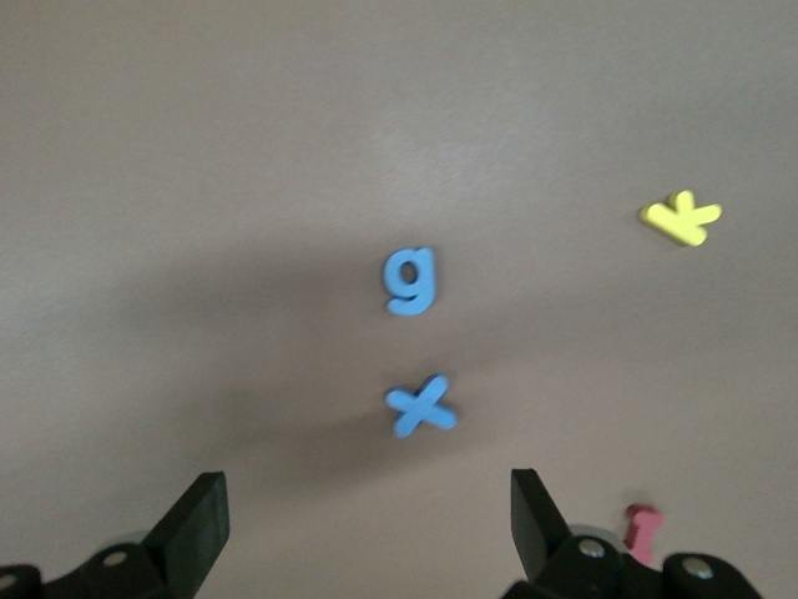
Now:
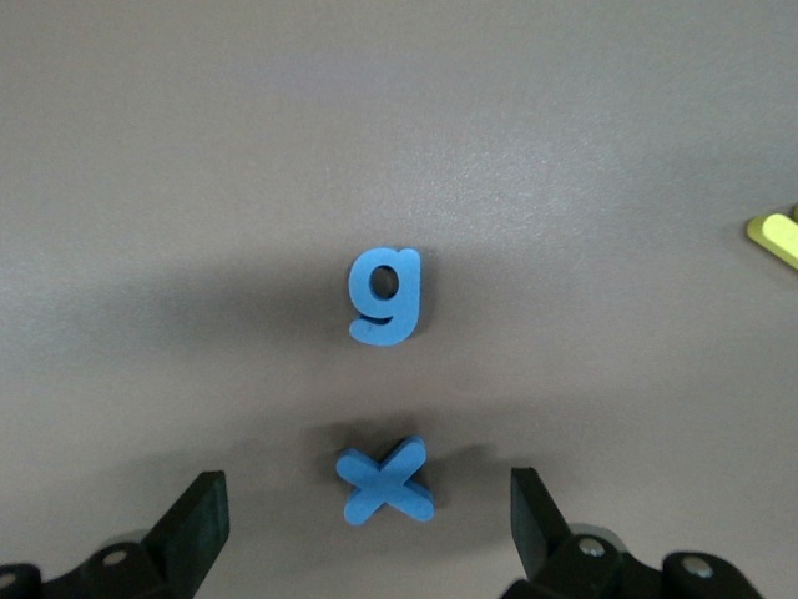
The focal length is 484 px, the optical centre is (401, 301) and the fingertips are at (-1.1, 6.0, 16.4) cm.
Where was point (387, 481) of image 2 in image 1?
[421, 404]
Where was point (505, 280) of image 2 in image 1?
[490, 261]
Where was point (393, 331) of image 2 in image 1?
[418, 304]
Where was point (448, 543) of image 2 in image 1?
[466, 442]
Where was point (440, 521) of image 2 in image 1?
[461, 426]
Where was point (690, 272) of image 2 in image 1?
[606, 245]
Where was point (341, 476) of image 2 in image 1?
[389, 405]
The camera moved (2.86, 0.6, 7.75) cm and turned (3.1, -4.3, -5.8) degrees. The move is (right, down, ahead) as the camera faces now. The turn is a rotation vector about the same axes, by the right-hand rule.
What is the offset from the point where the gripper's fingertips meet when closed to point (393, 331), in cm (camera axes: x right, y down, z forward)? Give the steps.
Match in image 1: (418, 304)
Lens distortion: small
With the camera's turn undone = (418, 304) rotated by (-3.1, 4.3, 5.8) degrees = (453, 334)
Shift in x = 453 − 393 = 60 px
Pixels from centre = 453 − 401 = 52 px
Depth = (focal length × move right − pixels from centre × move ahead) / shift = (484 × 2.86 − 52 × 7.75) / 60 = (1384.24 − 403) / 60 = 981.24 / 60 = 16.4 cm
Right of the camera = (x − centre x) × depth / focal length = (393 − 401) × 16.4 / 484 = -0.3 cm
Down from the camera = (y − centre y) × depth / focal length = (331 − 301) × 16.4 / 484 = 1.0 cm
From the fingertips = (right, down, depth) − fingertips = (-0.3, 1.0, 16.4) − (-1.1, 6.0, 16.4) = (0.8, -5.0, 0.0) cm
If I closed now, would that point be between the fingertips? no
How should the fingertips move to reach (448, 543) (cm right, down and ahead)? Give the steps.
Match in image 1: (466, 442)
Lens distortion: small
With the camera's turn undone = (466, 442) rotated by (-3.1, 4.3, 5.8) degrees = (488, 481)
Shift in y = 481 − 543 = -62 px
Pixels from centre = 481 − 301 = 180 px
Depth = (focal length × move down − pixels from centre × move ahead) / shift = (484 × 0.6 − 180 × 7.75) / (-62) = (290.4 − 1395) / (-62) = -1104.6 / (-62) = 17.8 cm
Right of the camera = (x − centre x) × depth / focal length = (448 − 401) × 17.8 / 484 = 1.7 cm
Down from the camera = (y − centre y) × depth / focal length = (543 − 301) × 17.8 / 484 = 8.9 cm
From the fingertips = (right, down, depth) − fingertips = (1.7, 8.9, 17.8) − (-1.1, 6.0, 16.4) = (2.8, 2.9, 1.4) cm
If I closed now, would that point be between the fingertips? no
